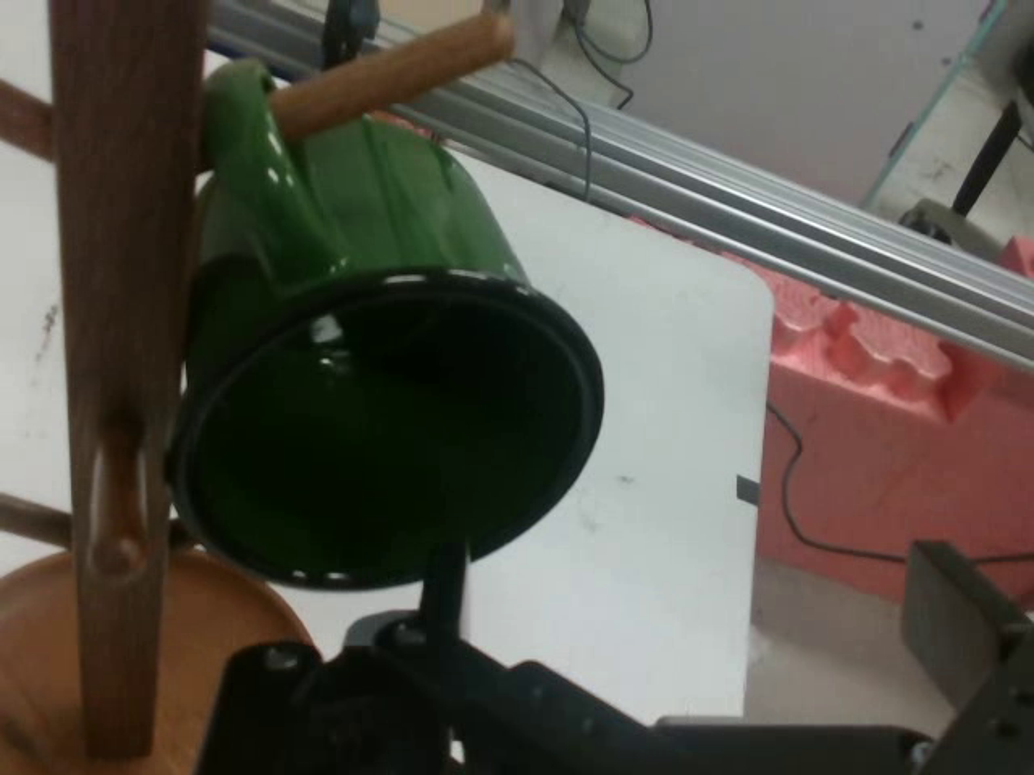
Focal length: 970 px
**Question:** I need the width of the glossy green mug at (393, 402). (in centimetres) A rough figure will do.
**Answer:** 8

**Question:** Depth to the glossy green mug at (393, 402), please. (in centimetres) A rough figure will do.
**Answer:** 25

